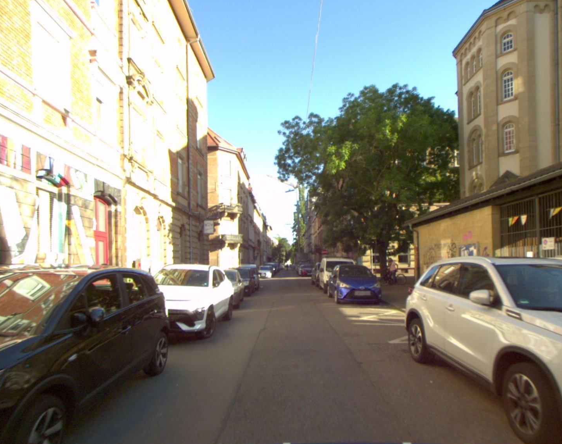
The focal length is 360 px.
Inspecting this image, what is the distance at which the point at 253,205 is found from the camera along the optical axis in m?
61.8

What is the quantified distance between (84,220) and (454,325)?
10161 millimetres

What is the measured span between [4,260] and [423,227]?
15889mm

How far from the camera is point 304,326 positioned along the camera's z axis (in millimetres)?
9243

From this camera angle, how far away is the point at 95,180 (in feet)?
37.0

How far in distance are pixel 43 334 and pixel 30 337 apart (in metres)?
0.12

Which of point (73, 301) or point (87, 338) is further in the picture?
point (73, 301)

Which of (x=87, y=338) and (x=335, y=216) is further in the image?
(x=335, y=216)

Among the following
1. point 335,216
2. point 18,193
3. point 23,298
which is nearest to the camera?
point 23,298

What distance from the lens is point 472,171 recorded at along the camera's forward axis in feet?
70.1

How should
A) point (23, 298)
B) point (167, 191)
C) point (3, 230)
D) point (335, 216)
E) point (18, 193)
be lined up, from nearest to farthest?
point (23, 298) → point (3, 230) → point (18, 193) → point (167, 191) → point (335, 216)

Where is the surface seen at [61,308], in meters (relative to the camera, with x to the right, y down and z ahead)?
(-2.03, 0.81, 3.26)

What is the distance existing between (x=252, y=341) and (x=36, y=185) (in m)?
6.67

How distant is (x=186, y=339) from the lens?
6.79 m

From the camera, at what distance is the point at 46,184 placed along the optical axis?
9401mm

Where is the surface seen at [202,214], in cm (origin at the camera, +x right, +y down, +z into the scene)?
(-517, -43, 2400)

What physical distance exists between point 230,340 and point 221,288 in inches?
73.7

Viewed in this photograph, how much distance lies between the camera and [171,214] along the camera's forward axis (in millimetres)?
18111

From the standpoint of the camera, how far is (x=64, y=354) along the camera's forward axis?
2948mm

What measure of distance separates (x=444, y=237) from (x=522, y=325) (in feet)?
40.9

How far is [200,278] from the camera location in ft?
28.1

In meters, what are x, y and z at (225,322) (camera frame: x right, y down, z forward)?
(-1.59, 2.90, 9.92)

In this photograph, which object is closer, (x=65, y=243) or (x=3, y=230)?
(x=3, y=230)
